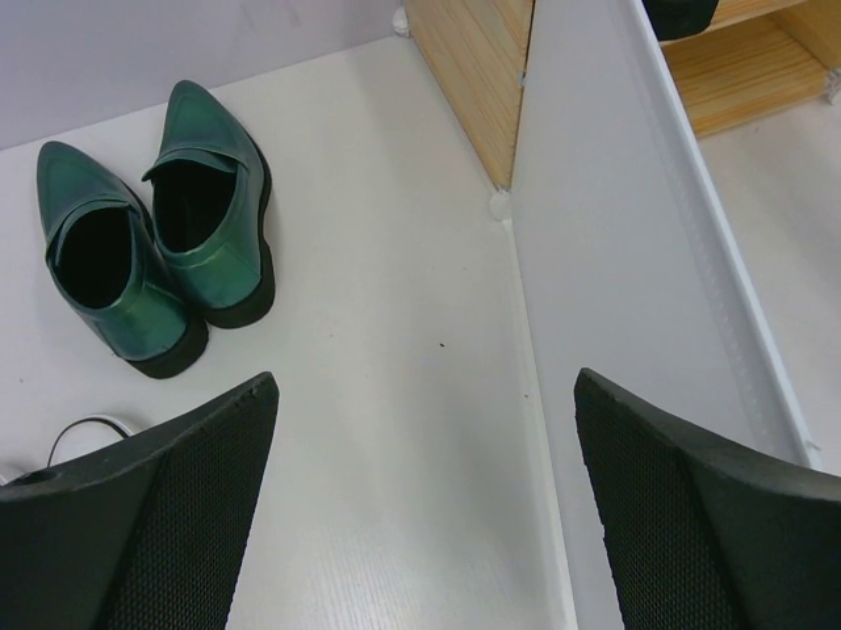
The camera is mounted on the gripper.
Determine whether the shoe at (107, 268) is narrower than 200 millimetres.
yes

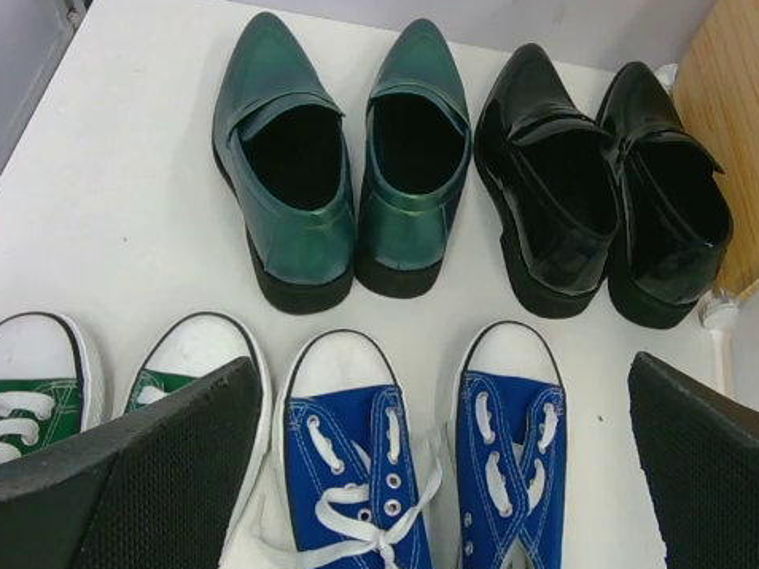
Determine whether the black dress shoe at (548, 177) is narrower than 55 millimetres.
no

